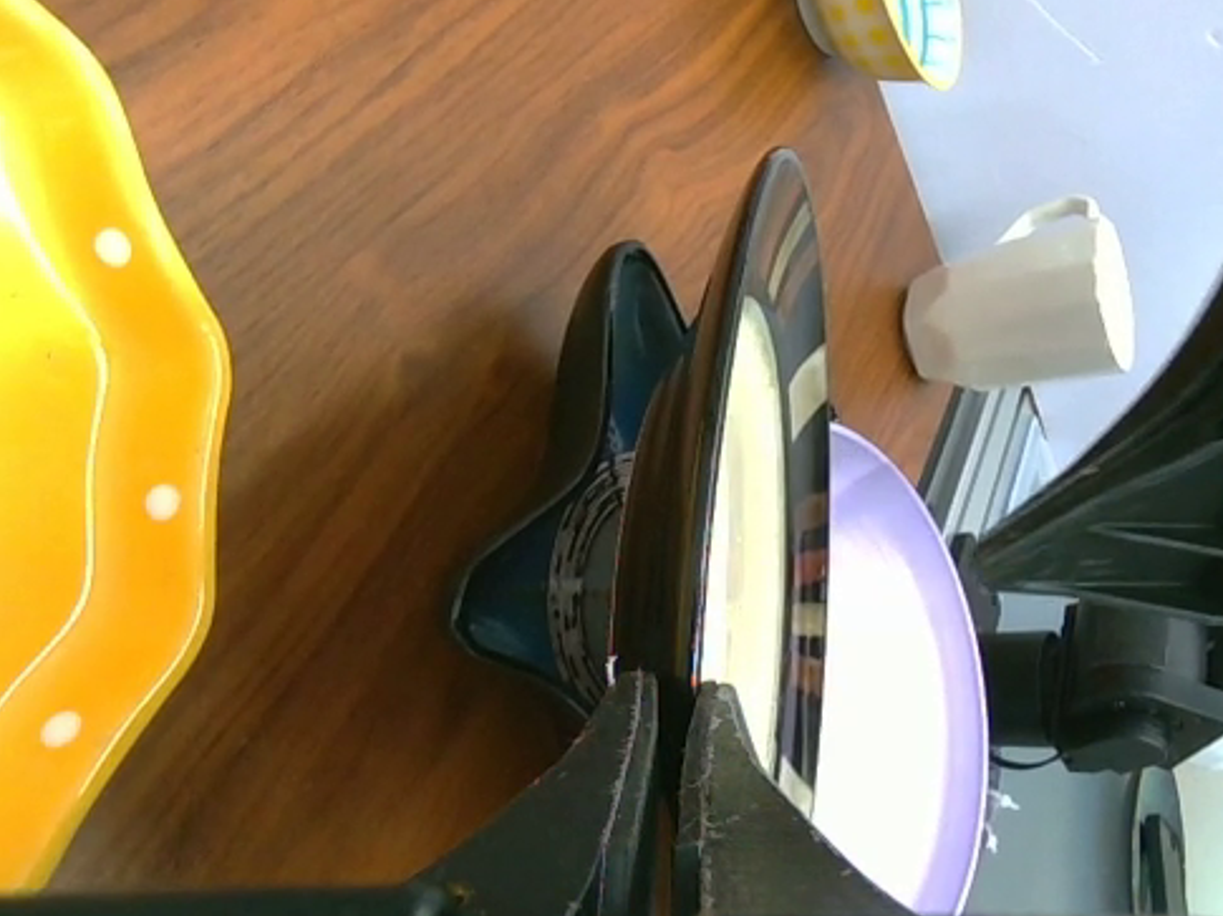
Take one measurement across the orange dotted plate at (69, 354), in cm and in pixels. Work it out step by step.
Actual size ≈ 13.4 cm
Opposite edges: (69, 34), (69, 836)
Size in pixels = 836 - 34 = 802 px
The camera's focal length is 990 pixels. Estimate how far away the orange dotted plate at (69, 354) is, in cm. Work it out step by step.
Depth = focal length · actual size / size in pixels = 990 · 13.4 / 802 = 16.5 cm
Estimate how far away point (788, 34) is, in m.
0.482
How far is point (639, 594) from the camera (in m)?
0.152
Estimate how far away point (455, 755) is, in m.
0.275
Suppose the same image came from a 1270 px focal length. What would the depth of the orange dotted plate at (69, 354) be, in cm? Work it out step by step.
Depth = focal length · actual size / size in pixels = 1270 · 13.4 / 802 = 21.2 cm
